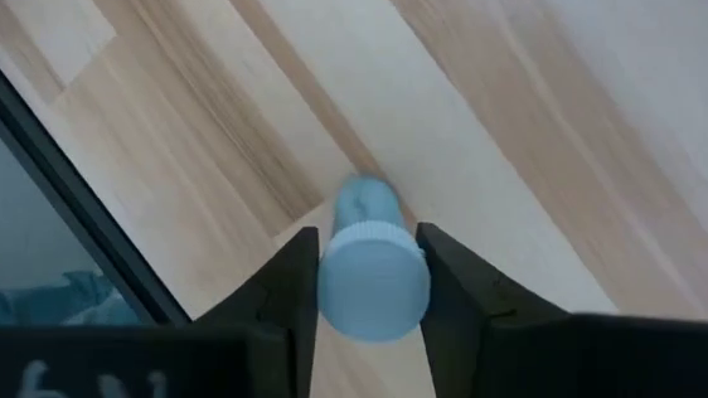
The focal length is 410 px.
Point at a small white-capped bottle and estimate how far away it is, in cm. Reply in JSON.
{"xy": [374, 276], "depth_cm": 8.4}
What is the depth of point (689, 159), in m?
0.12
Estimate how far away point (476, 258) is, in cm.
8.3
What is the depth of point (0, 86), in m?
0.17
